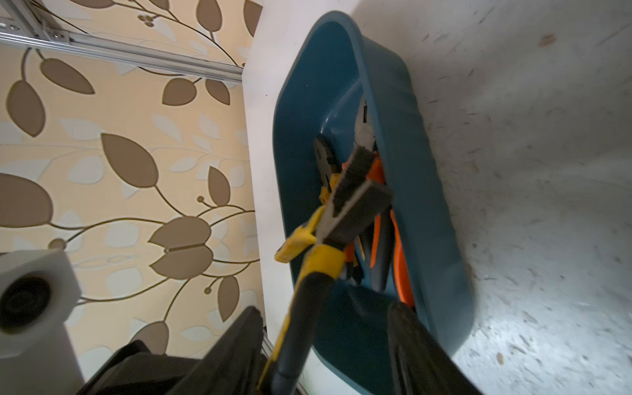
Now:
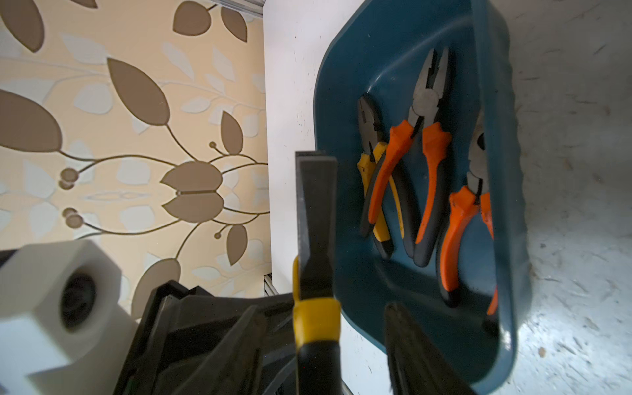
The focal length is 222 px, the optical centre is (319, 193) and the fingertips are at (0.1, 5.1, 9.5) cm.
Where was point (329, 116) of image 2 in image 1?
[289, 157]
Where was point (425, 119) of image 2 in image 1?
[366, 149]
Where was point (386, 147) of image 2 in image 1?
[338, 177]
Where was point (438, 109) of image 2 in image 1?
[375, 139]
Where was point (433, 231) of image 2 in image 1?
[387, 250]
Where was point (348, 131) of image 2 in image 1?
[307, 168]
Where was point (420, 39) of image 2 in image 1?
[352, 83]
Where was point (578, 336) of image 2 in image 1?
[523, 333]
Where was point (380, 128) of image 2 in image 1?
[333, 161]
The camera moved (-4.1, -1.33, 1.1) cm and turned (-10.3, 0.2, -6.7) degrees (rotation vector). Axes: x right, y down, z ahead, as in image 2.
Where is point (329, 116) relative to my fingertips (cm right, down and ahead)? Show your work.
Same point in image 1: (289, 157)
Lens distortion: small
With the camera's turn undone = (289, 157) rotated by (10.3, -0.2, 6.7) degrees = (294, 111)
Parallax in x = 294 - 329 = -35 px
Pixels from centre = 294 - 319 = -25 px
Depth = (focal length * move right - pixels from centre * move ahead) / parallax = (222 * (-4.1) - (-25) * 1.1) / (-35) = (-910.2 - (-27.5)) / (-35) = -882.7 / (-35) = 25.2 cm
Right of the camera: about 1.1 cm
Down from the camera: about -8.2 cm
From the fingertips = (right, down, depth) - fingertips = (1.1, -8.2, 25.2) - (0.1, 5.1, 9.5) = (1.0, -13.3, 15.7) cm
Between the fingers? no
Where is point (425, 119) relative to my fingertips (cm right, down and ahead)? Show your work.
Same point in image 1: (366, 149)
Lens distortion: small
With the camera's turn undone = (366, 149) rotated by (10.3, -0.2, 6.7) degrees = (375, 112)
Parallax in x = 375 - 425 = -50 px
Pixels from centre = 375 - 319 = 56 px
Depth = (focal length * move right - pixels from centre * move ahead) / parallax = (222 * (-4.1) - 56 * 1.1) / (-50) = (-910.2 - 61.6) / (-50) = -971.8 / (-50) = 19.4 cm
Right of the camera: about 9.2 cm
Down from the camera: about -6.1 cm
From the fingertips = (right, down, depth) - fingertips = (9.2, -6.1, 19.4) - (0.1, 5.1, 9.5) = (9.1, -11.2, 9.9) cm
Between the fingers? no
